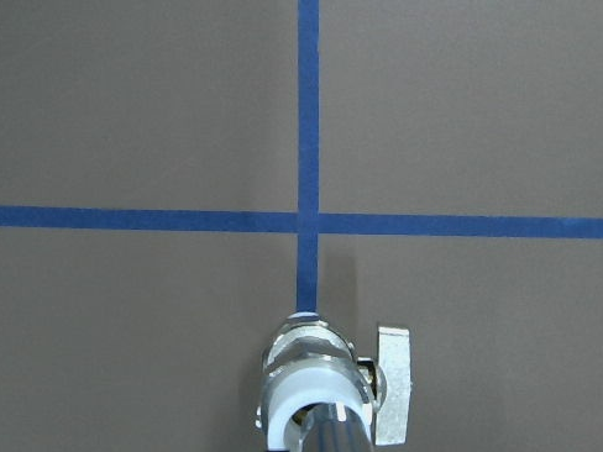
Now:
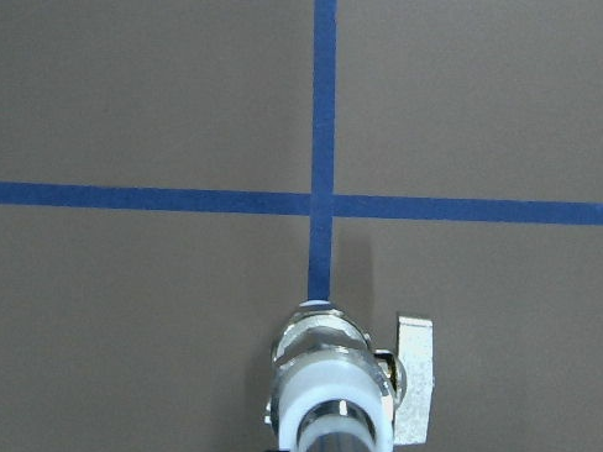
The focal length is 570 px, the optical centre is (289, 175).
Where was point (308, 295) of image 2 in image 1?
[296, 307]
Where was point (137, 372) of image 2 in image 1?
[138, 382]
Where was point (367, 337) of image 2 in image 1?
[351, 346]
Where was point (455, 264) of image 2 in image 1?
[433, 277]
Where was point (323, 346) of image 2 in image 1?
[308, 354]
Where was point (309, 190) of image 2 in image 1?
[296, 209]
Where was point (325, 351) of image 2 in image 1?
[310, 359]
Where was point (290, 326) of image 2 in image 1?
[280, 336]
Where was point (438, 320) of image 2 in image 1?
[417, 329]
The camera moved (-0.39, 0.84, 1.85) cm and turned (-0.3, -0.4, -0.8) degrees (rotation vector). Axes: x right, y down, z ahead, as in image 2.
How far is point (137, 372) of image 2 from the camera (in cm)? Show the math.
Match in image 1: (138, 382)
Lens distortion: small
Corrected for the turn = (138, 382) rotated by (0.3, 0.4, 0.8) degrees = (140, 376)
Parallax in y = 376 - 372 = 4 px, too small to triangulate
Estimated depth: about 26.0 cm
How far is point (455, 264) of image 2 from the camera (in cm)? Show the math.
Match in image 1: (433, 277)
Lens distortion: small
Corrected for the turn = (433, 277) rotated by (0.3, 0.4, 0.8) degrees = (436, 276)
Parallax in x = 436 - 455 = -19 px
Pixels from centre = 436 - 289 = 147 px
Depth = (focal length * move right - pixels from centre * move ahead) / parallax = (570 * (-0.39) - 147 * 1.85) / (-19) = (-222.3 - 271.95) / (-19) = -494.25 / (-19) = 26.0 cm
